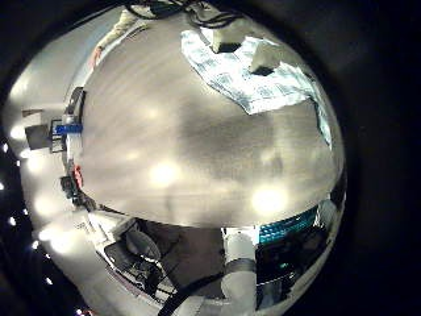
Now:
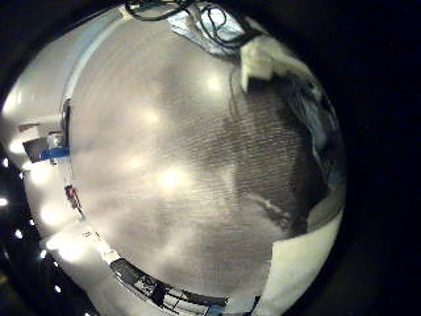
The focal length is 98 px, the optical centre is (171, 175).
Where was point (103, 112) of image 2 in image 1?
[143, 91]
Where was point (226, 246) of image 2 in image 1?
[211, 144]
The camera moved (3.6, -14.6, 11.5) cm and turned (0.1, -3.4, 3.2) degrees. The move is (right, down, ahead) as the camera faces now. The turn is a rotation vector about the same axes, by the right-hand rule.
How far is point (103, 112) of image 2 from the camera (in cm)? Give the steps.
In image 1: (143, 91)
Lens distortion: too large to triangulate
Depth ≈ 13.7 cm
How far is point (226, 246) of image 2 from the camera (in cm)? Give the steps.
In image 1: (211, 144)
Lens distortion: too large to triangulate
Depth ≈ 7.9 cm
